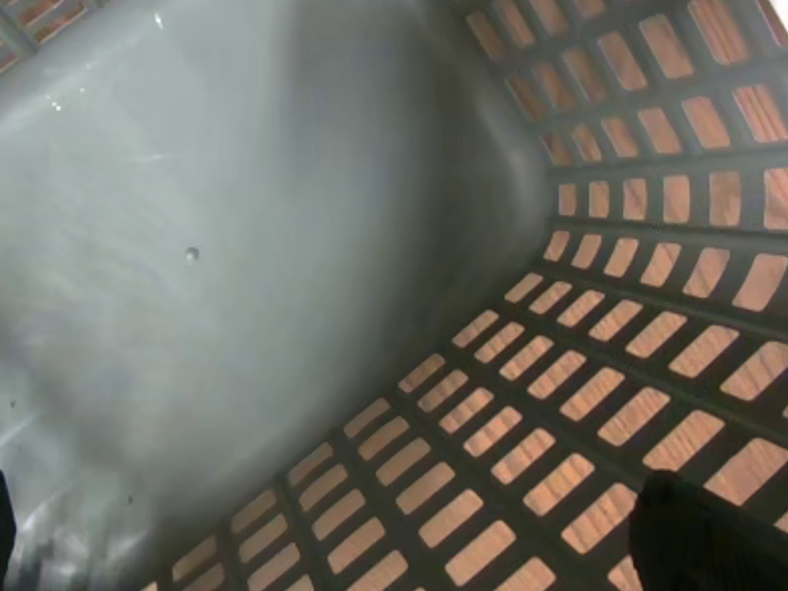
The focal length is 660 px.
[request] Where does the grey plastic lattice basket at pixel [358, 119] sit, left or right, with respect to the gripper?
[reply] right
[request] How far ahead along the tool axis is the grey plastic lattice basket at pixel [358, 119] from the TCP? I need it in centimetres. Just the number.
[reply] 26.6
